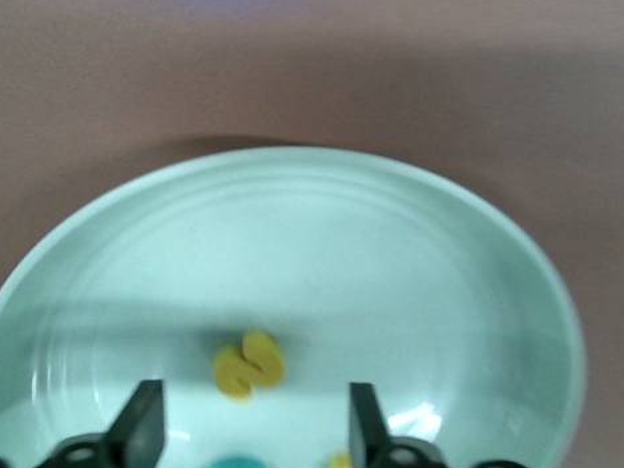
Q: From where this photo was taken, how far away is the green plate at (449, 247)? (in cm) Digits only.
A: 16.8
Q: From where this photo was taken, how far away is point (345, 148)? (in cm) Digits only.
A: 15.8
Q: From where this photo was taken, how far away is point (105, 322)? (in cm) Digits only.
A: 17.0
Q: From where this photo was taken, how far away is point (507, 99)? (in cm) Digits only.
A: 15.6
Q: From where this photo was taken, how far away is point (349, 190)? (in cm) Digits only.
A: 15.5
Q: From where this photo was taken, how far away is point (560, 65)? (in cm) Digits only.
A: 15.3
